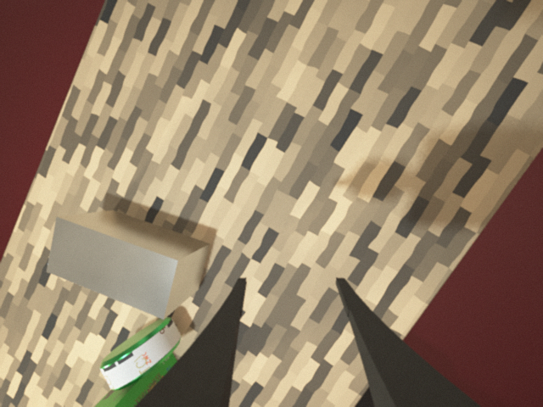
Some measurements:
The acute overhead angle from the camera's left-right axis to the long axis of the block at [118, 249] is 16 degrees.
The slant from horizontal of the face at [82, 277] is 0 degrees.
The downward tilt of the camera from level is 79 degrees.
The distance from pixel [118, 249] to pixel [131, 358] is 0.117 m.
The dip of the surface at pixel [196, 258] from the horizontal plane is 90 degrees.
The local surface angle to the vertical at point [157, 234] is 0 degrees.
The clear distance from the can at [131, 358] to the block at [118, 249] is 0.034 m.
